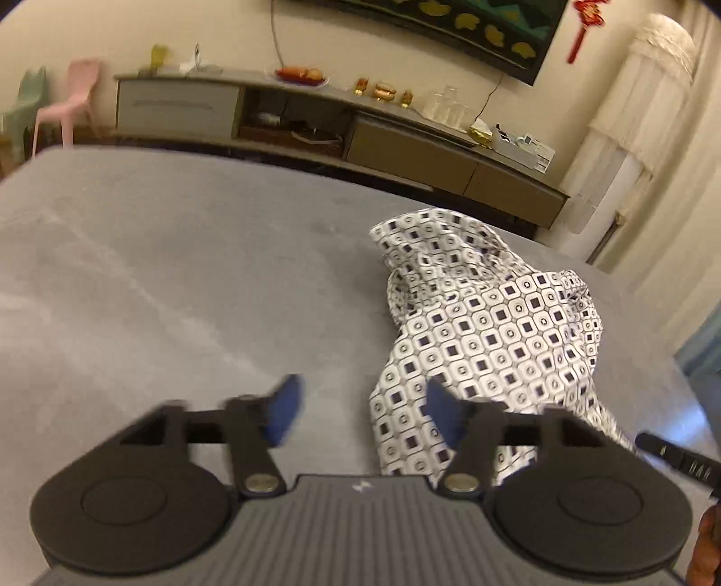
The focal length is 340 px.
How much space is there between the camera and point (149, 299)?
0.805 feet

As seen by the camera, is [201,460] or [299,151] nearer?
[201,460]

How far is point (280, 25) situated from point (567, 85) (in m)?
1.484

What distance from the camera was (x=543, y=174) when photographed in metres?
1.562

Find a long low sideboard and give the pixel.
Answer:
(315,131)

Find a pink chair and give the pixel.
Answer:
(81,81)

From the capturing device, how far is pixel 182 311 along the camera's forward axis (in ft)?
0.813

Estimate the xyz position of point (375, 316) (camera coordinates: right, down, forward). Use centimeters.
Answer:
(1.1, 0.7, 30.8)

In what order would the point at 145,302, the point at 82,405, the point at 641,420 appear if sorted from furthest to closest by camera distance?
the point at 641,420
the point at 145,302
the point at 82,405

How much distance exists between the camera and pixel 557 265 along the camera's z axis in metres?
0.547

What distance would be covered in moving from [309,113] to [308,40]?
0.376 metres

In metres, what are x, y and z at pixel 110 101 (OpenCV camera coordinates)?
(-1.320, -1.082, 1.143)

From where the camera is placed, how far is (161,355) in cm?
21.3

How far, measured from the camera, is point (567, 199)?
146.3 centimetres

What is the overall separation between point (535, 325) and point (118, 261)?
0.369 metres

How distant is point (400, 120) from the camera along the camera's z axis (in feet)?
4.198

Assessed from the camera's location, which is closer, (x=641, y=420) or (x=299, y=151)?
(x=641, y=420)

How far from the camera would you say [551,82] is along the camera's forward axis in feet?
4.245

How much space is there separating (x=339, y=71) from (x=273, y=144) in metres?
0.488

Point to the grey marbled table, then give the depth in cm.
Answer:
(157, 279), 26.4 cm
